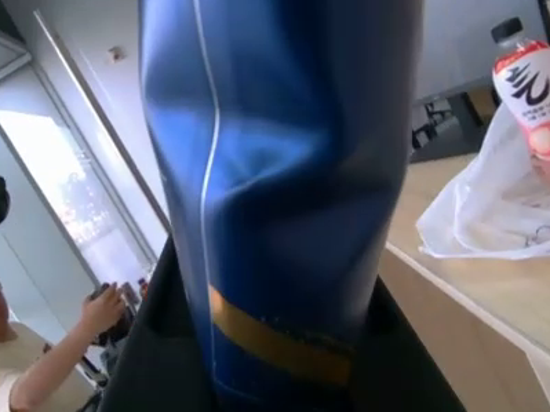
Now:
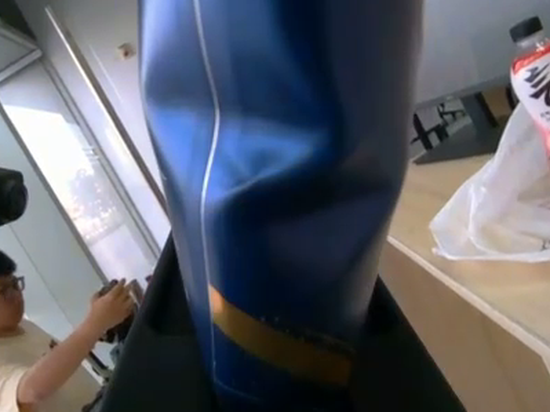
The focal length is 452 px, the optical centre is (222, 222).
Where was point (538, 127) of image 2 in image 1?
[520, 126]
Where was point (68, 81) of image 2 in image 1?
[58, 85]
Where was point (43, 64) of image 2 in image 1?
[33, 67]
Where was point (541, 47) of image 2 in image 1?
[521, 47]
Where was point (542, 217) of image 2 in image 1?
[525, 214]
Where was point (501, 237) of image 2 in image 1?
[485, 235]
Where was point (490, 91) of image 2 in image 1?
[475, 91]
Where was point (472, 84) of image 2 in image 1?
[457, 84]
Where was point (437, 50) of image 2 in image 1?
[423, 51]
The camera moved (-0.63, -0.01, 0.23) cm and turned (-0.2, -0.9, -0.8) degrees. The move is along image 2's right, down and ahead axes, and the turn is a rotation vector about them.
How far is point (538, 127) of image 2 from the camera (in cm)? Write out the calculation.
Match in image 1: (520, 126)
Lens distortion: small
Without the rotation = (520, 126) rotated by (0.2, 0.9, 0.8) degrees = (532, 128)
Shift in x = 532 - 538 = -6 px, too small to triangulate
Depth ≈ 56.7 cm
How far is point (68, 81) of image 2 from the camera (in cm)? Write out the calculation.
Match in image 1: (58, 85)
Lens distortion: small
Without the rotation = (58, 85) rotated by (0.2, 0.9, 0.8) degrees = (68, 82)
Shift in y = 82 - 81 = 1 px, too small to triangulate
Depth ≈ 391.1 cm
